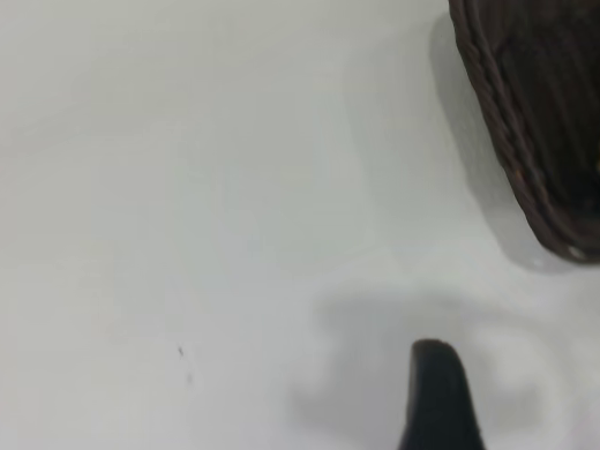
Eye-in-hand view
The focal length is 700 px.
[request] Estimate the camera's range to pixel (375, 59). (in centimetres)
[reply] 50.7
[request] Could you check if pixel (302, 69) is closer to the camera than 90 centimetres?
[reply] yes
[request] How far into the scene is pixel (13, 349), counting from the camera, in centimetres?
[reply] 53.0
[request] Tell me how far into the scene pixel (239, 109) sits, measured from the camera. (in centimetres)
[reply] 52.0
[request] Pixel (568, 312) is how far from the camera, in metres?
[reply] 0.467
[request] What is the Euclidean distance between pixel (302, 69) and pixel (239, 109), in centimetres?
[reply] 5.4
